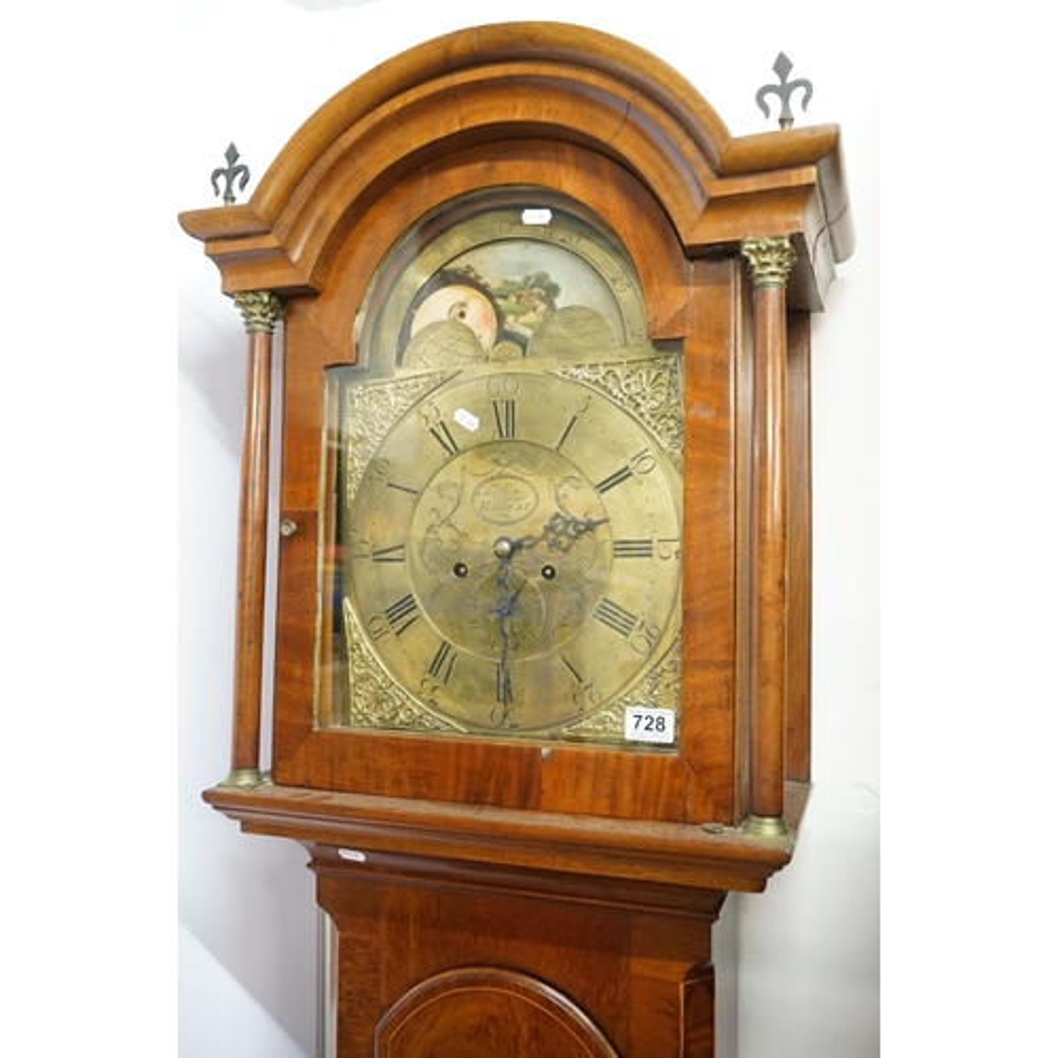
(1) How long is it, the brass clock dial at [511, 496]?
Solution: 46.7 cm.
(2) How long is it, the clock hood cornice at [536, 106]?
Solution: 59.0 cm.
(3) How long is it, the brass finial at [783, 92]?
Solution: 6.5 cm.
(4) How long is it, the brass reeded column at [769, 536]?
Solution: 50.0 cm.
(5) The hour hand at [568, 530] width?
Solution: 3.4 cm.
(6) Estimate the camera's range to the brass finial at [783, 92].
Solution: 122.7 cm.
